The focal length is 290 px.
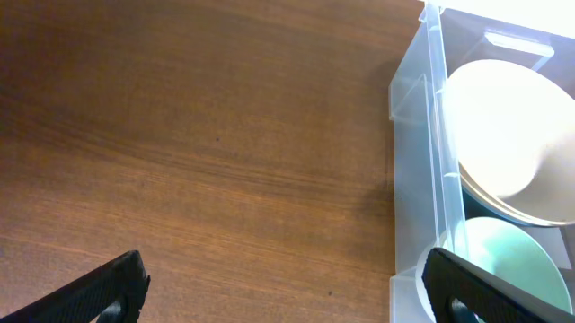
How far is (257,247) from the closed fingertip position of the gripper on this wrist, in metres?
0.222

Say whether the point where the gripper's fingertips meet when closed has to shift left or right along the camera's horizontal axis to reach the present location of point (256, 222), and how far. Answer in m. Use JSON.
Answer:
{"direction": "left", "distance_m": 0.034}

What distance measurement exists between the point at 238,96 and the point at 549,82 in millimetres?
391

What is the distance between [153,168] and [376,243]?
10.46 inches

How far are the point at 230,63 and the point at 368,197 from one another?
0.259 metres

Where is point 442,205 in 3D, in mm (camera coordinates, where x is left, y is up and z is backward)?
(-119, -33, -223)

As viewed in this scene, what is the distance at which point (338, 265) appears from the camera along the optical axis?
1.022ft

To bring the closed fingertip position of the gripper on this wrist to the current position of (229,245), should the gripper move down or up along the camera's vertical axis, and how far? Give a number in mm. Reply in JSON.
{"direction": "down", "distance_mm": 53}

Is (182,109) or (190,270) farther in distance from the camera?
(182,109)

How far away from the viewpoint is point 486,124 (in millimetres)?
384

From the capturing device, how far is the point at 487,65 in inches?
14.00

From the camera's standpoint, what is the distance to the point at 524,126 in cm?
38.2

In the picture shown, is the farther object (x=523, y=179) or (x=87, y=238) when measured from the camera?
(x=523, y=179)

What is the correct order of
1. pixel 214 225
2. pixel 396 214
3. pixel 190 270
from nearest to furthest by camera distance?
pixel 190 270 < pixel 214 225 < pixel 396 214

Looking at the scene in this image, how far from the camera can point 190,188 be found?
1.063 feet

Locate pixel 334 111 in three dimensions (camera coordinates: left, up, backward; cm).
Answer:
(-6.3, 6.9, -39.5)

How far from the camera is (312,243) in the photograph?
1.040 feet

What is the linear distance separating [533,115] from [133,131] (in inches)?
19.83

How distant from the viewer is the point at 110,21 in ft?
1.344

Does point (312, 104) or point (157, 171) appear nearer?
point (157, 171)

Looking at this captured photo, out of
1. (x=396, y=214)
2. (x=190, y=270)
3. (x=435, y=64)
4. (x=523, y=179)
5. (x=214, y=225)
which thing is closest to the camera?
(x=435, y=64)

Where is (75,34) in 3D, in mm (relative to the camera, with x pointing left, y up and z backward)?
(289, 174, -392)

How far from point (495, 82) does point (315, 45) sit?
24.7 cm

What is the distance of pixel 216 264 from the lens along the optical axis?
0.295 m

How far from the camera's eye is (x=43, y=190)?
0.991 feet

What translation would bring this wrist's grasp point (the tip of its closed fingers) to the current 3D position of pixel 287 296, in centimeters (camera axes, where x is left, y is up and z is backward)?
(0.0, -10.1, -19.6)

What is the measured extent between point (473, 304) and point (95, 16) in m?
0.525
